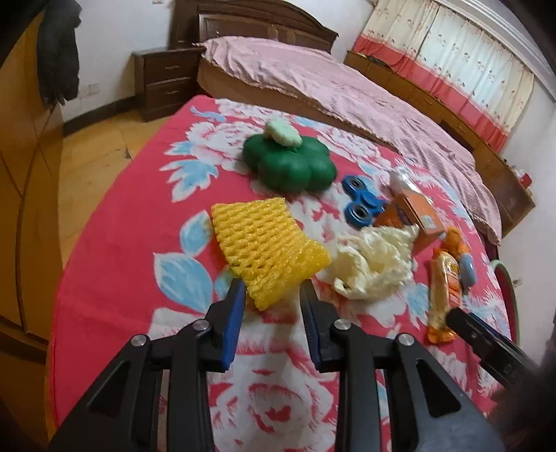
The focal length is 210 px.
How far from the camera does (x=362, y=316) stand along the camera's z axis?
0.14 meters

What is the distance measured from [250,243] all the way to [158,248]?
6.3 cm

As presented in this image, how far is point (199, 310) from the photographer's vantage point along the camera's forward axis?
4.45 inches

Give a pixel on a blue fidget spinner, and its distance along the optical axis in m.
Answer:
(361,203), 0.198 m

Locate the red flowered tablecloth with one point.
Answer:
(122, 223)

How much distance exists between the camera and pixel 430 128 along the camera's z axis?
1127mm

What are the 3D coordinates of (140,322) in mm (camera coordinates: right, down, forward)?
(-78, 53, 98)

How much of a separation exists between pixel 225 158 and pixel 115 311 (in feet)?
0.55

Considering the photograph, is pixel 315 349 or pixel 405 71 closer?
pixel 315 349

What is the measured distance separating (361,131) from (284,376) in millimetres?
781

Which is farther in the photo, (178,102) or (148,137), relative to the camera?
(178,102)

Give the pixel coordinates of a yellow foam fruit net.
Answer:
(268, 247)

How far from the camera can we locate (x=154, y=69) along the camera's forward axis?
883mm

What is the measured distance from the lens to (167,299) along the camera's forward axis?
111 millimetres

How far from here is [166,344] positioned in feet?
0.23

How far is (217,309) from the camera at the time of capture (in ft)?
0.29

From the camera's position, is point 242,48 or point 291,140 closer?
point 291,140

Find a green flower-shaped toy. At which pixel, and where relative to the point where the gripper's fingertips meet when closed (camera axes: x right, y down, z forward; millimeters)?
(288,162), offset (12, -92, 44)

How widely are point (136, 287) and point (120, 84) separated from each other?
1770mm

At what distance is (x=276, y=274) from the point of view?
12.3 centimetres

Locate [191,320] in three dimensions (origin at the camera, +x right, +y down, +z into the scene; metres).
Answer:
(-0.048, 0.052, 0.108)

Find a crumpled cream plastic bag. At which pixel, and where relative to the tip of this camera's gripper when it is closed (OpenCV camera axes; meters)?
[372,264], offset (0.062, -0.013, -0.005)
